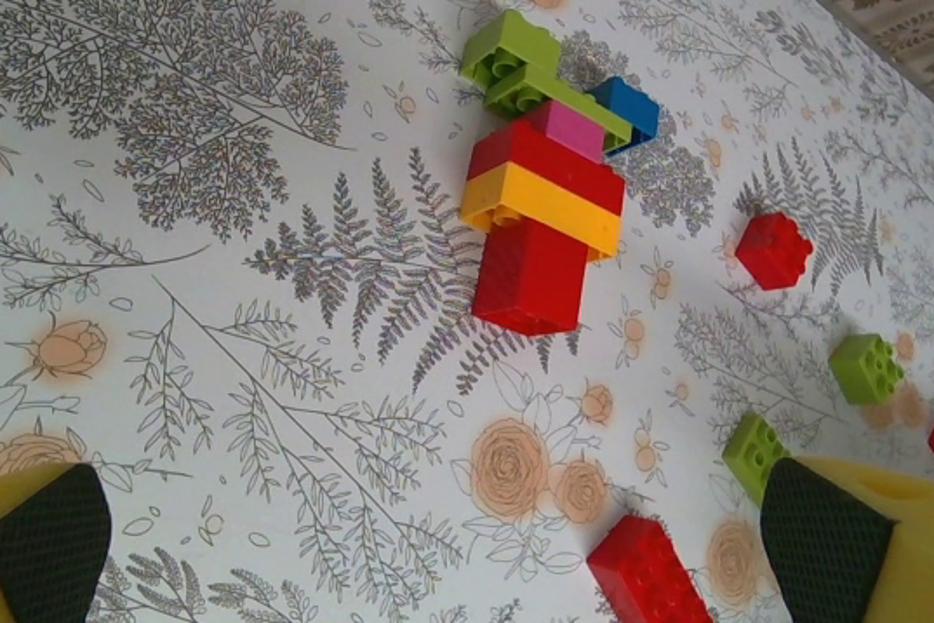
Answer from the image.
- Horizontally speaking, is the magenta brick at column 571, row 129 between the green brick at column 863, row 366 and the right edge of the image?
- No
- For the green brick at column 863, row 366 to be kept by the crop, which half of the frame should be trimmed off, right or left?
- Left
